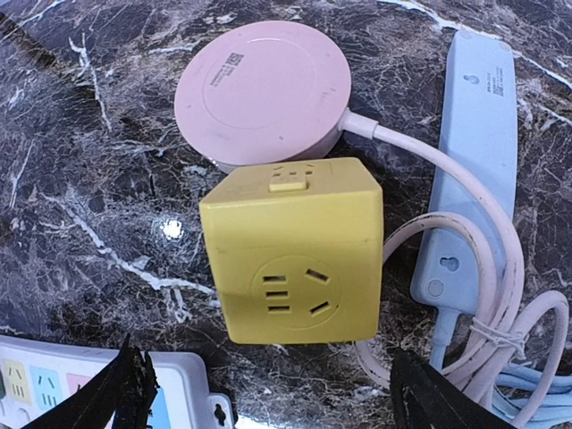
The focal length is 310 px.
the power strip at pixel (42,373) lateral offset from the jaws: Left 6.3 in.
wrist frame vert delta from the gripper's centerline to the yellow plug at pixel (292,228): Up 1.8 in.
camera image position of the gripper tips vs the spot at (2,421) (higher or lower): Higher.
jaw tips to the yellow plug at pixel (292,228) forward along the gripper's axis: 0.6 in.
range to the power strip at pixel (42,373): 5.7 in.
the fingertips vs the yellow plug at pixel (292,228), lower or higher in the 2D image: Lower.
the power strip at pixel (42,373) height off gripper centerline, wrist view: Down 2.8 in.
